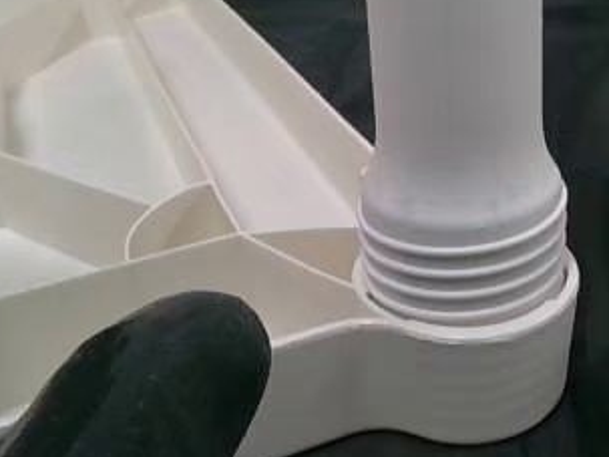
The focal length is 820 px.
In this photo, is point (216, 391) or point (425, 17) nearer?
point (216, 391)

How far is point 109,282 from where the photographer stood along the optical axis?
20.4 centimetres

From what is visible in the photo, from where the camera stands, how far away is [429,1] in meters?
0.152

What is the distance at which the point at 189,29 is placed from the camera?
21.27 inches

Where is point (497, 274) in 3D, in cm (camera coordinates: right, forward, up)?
(4.2, 17.4, -1.0)

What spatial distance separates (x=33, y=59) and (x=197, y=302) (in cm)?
41.8

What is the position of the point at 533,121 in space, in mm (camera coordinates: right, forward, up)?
(49, 170, 23)

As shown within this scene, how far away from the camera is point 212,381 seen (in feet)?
0.274

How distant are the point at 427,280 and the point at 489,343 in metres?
0.019

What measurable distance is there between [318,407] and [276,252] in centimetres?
4.9

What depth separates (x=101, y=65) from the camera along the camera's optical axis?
0.481m

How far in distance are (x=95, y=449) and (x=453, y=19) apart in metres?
0.111

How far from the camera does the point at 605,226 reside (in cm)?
27.1

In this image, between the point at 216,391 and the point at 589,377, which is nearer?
the point at 216,391

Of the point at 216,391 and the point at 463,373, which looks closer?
the point at 216,391

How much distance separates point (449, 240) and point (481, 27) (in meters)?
0.046

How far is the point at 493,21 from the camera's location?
153mm

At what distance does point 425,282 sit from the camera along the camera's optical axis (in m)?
0.177

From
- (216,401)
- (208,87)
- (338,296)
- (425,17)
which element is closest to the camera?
(216,401)

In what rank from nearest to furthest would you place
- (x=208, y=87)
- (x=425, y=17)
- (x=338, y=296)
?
(x=425, y=17) < (x=338, y=296) < (x=208, y=87)

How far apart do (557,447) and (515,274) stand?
0.043 meters

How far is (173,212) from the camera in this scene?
25.8 centimetres

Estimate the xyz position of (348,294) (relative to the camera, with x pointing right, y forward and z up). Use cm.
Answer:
(1.2, 20.6, -1.7)
